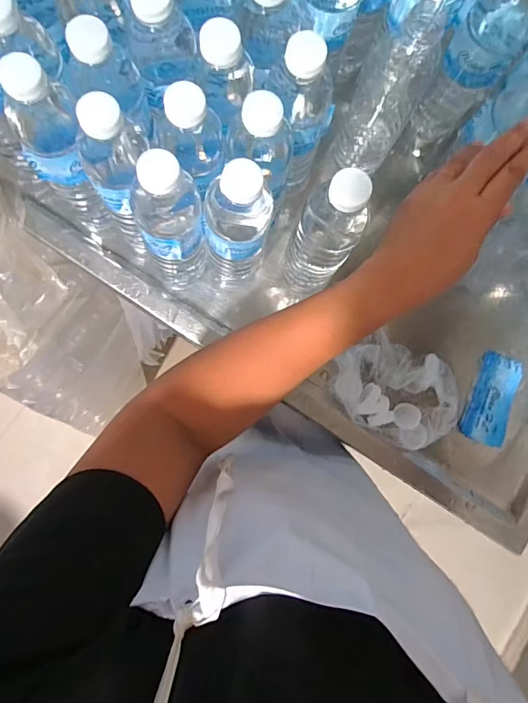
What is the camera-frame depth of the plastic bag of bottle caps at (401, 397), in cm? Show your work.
Edge pixels: (335, 360), (455, 425)
Real size across the line of sight ≈ 16.2 cm
Size in the image = √((455 − 335)² + (425 − 360)²) = 136 px
Focal length ≈ 420 px
Distance = focal length × real size ÷ size in the image = 420 × 16.2 ÷ 136 = 50.0 cm
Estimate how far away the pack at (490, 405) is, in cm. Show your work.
Edge pixels: (508, 356), (477, 443)
Real size across the line of sight ≈ 11.2 cm
Size in the image = √((508 − 477)² + (443 − 356)²) = 92 px
Distance = focal length × real size ÷ size in the image = 420 × 11.2 ÷ 92 = 51.1 cm
